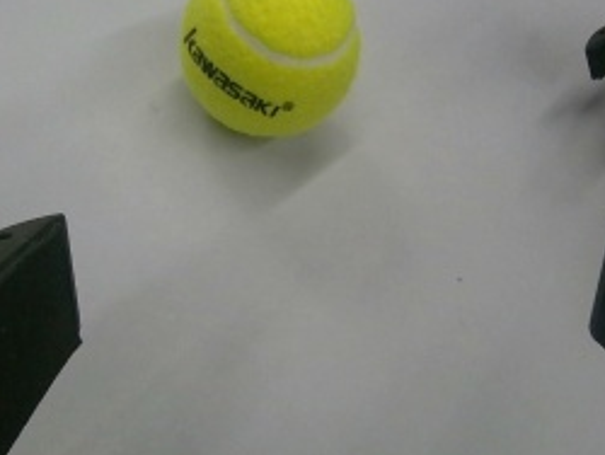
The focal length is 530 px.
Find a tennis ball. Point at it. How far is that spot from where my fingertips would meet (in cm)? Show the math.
Where the fingertips would meet: pixel (325, 234), depth ≈ 11.2 cm
Tennis ball: pixel (269, 47), depth ≈ 16.6 cm
Forward = object depth − fingertip depth = 16.6 − 11.2 = 5.4 cm
Right of the fingertips ≈ -1.3 cm
Down from the fingertips ≈ -5.8 cm
Total distance = √(forward² + right² + down²) = √(5.4² + (-1.3)² + (-5.8)²) = 8.0 cm
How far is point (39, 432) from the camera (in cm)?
14.6
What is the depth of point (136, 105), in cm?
20.9
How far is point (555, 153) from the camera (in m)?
0.268
